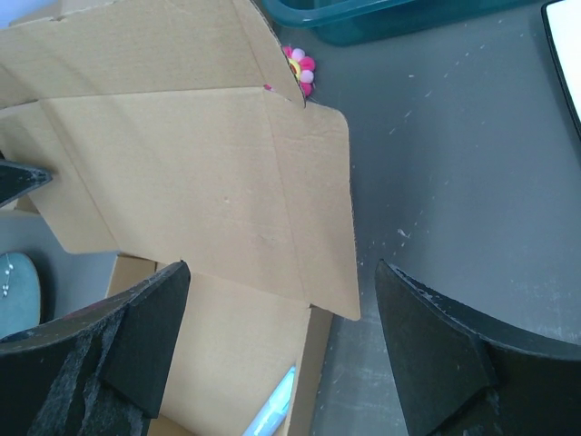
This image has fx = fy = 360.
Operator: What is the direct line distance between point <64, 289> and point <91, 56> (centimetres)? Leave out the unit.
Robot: 43.5
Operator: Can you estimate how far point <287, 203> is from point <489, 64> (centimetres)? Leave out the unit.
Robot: 24.9
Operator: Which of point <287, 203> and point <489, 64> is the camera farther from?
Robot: point <489, 64>
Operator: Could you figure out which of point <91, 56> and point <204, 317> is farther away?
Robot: point <204, 317>
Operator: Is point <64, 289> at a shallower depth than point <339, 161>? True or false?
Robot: false
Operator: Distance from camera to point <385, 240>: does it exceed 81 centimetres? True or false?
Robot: false
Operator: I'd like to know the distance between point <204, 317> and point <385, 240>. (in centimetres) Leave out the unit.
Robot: 23.1
